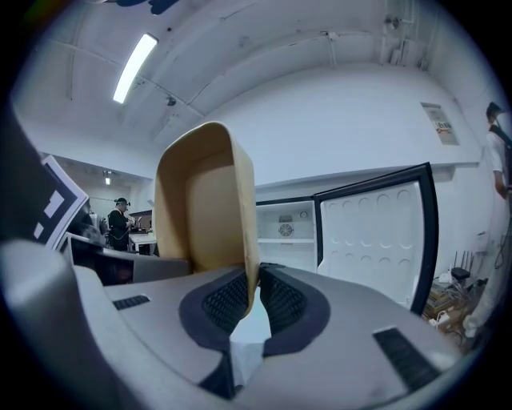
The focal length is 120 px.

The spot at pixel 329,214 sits 41.5 centimetres from the camera.
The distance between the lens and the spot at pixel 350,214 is 34.4 centimetres.
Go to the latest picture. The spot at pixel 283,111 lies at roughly 117.8 centimetres from the camera.
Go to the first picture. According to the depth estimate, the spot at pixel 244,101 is 147.4 centimetres from the camera.
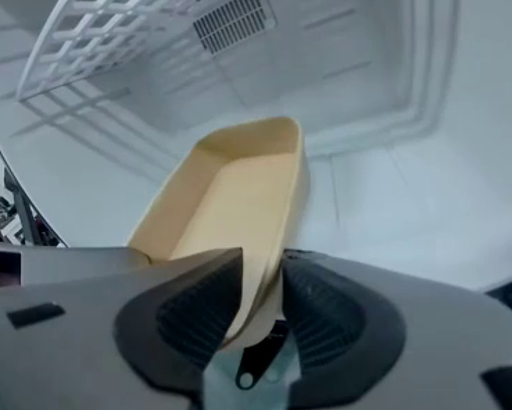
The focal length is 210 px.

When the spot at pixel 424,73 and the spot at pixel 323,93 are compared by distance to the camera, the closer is the spot at pixel 424,73.
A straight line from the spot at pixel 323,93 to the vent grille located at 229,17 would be 14.5 centimetres long.
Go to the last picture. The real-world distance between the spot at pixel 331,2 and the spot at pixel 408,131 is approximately 16.0 centimetres.
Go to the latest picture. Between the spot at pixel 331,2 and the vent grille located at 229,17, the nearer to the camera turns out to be the spot at pixel 331,2.
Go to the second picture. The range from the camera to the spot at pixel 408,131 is 18.0 centimetres.
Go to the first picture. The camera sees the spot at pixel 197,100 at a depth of 152.5 centimetres.
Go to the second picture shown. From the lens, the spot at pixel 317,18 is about 15.8 centimetres away.
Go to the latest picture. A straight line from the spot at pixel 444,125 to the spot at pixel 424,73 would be 5.2 centimetres long.
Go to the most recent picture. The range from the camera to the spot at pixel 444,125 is 13.9 centimetres.
